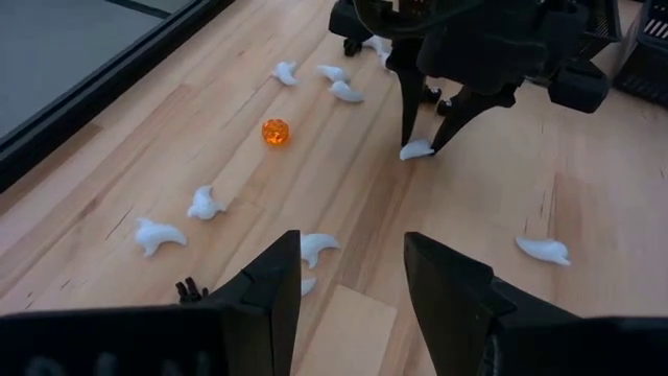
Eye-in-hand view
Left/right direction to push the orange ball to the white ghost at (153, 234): left.
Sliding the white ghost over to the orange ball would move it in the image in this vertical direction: up.
